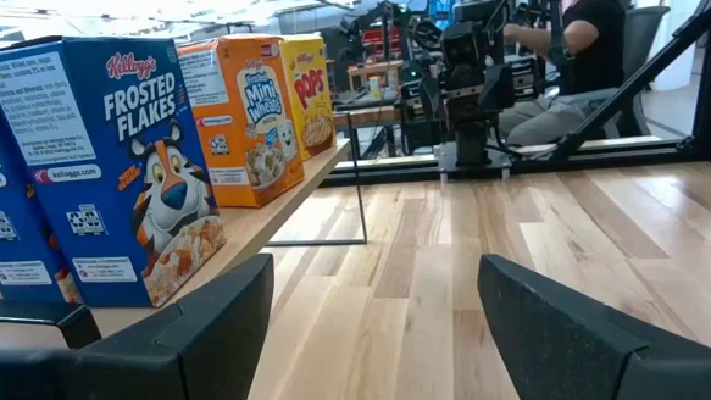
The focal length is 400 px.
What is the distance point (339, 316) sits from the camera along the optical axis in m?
0.40

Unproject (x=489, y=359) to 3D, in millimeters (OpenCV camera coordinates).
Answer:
(108, 129, 319)

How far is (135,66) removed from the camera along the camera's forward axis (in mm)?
175

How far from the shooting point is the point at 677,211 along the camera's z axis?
507 millimetres

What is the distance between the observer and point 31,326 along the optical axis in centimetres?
17.4

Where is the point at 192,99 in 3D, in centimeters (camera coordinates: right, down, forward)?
(-11.6, -7.1, 27.7)

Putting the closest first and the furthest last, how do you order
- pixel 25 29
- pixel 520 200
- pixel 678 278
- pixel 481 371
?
pixel 481 371
pixel 678 278
pixel 520 200
pixel 25 29

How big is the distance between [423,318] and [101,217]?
0.965 ft

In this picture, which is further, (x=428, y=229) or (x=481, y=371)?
(x=428, y=229)

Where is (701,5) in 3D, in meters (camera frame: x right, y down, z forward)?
(0.507, -0.285, 0.592)

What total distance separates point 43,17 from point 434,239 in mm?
4574

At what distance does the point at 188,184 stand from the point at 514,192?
0.56 metres

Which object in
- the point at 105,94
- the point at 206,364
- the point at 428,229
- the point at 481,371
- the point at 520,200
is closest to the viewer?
the point at 206,364

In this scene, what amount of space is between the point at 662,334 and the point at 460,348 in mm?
292

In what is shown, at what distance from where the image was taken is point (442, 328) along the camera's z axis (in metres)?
0.36

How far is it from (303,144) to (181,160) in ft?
0.71

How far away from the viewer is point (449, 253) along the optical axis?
49.1cm

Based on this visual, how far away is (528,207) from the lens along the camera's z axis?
0.58 meters

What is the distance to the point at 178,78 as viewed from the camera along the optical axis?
201 mm

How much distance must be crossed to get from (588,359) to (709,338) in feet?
1.14

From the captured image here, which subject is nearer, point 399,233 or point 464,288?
point 464,288

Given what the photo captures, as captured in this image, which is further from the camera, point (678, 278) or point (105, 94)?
point (678, 278)

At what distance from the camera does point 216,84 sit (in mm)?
263
